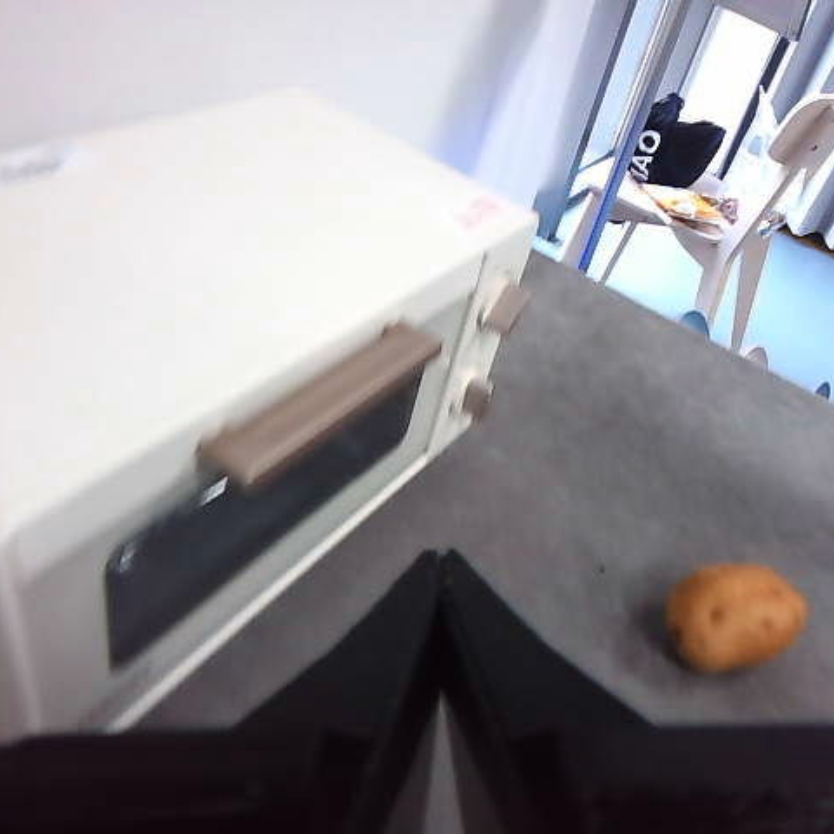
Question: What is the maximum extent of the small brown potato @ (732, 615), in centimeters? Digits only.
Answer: 8.9

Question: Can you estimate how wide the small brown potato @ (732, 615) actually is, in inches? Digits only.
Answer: 2.4

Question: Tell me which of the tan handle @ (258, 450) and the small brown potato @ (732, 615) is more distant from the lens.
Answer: small brown potato

